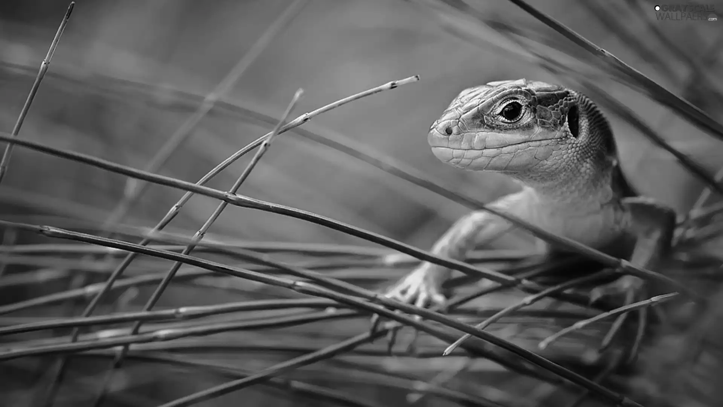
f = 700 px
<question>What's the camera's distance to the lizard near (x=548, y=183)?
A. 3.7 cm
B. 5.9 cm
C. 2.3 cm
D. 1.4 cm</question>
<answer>B</answer>
